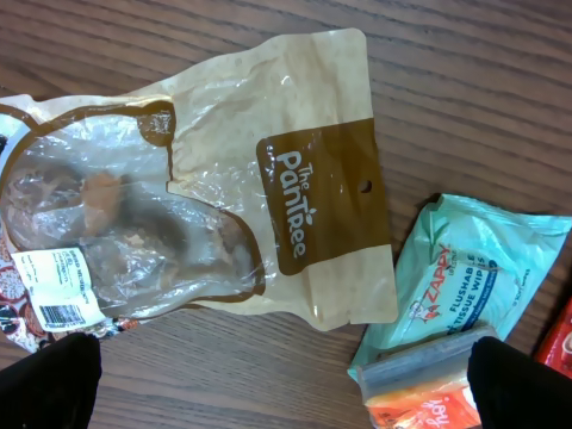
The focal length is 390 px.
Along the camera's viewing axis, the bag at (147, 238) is 198 mm out.
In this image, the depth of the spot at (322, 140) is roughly 186 mm.
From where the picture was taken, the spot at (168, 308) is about 212 mm away.
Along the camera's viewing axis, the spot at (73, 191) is 193 mm out.
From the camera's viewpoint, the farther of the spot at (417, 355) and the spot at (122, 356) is the spot at (122, 356).
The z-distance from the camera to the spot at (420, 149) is 202 mm.
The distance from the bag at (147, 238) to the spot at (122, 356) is 101 mm.
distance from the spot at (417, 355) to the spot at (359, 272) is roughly 52 mm
